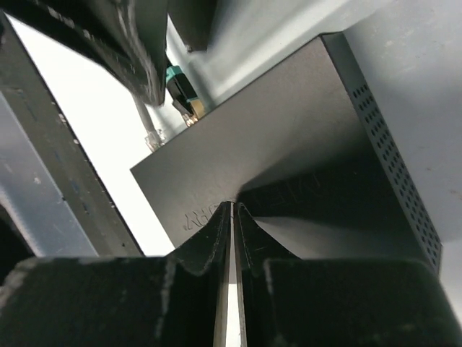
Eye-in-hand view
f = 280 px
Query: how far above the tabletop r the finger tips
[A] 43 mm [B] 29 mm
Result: [B]
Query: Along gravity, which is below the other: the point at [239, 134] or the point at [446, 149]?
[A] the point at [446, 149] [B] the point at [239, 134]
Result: [A]
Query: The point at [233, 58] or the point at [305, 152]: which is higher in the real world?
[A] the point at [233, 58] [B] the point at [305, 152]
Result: [B]
